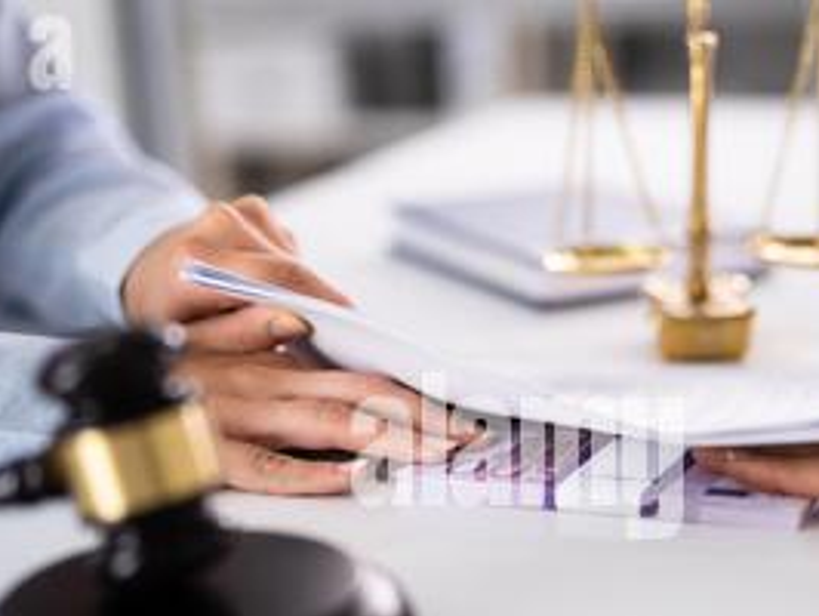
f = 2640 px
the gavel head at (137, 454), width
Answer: roughly 0.042 m
